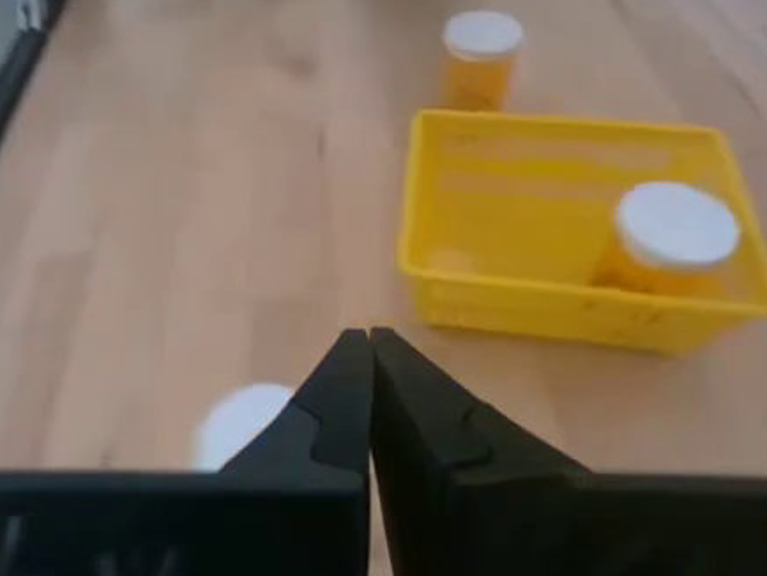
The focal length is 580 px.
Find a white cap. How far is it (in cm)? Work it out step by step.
Pixel: (675, 225)
Edges: (617, 226), (739, 226)
Apparent size = 739 - 617 = 122 px
Actual size ≈ 4.8 cm
Distance from the camera = focal length * actual size / apparent size = 580 * 4.8 / 122 = 22.8 cm
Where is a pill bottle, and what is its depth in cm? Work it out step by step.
Pixel: (483, 36)
Edges: (444, 60), (515, 60)
Apparent size = 515 - 444 = 71 px
Actual size ≈ 4.0 cm
Distance from the camera = focal length * actual size / apparent size = 580 * 4.0 / 71 = 32.7 cm
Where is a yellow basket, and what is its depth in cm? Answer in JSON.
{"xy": [518, 179], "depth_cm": 32.2}
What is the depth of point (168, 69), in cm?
45.0
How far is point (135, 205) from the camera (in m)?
0.362
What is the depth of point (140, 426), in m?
0.273
